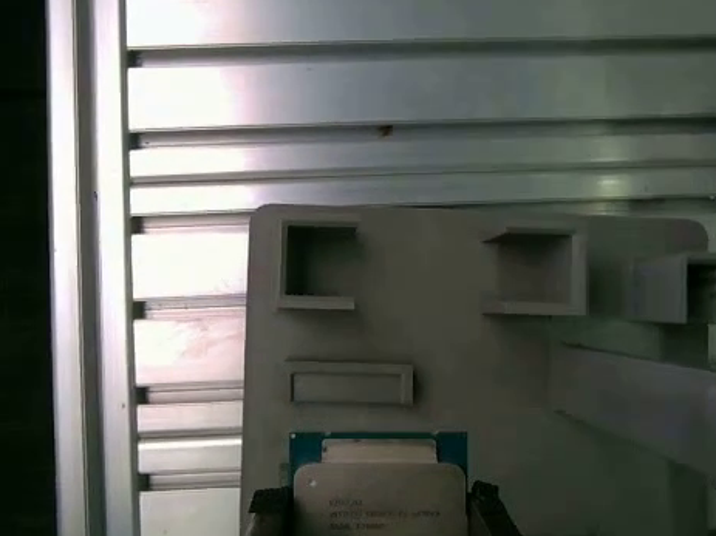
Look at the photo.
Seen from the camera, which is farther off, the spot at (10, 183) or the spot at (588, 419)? The spot at (10, 183).
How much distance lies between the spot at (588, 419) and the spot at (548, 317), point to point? 53 millimeters.
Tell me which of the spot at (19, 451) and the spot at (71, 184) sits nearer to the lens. The spot at (71, 184).
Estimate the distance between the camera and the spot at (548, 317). 289 millimeters.
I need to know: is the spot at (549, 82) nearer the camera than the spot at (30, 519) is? Yes.
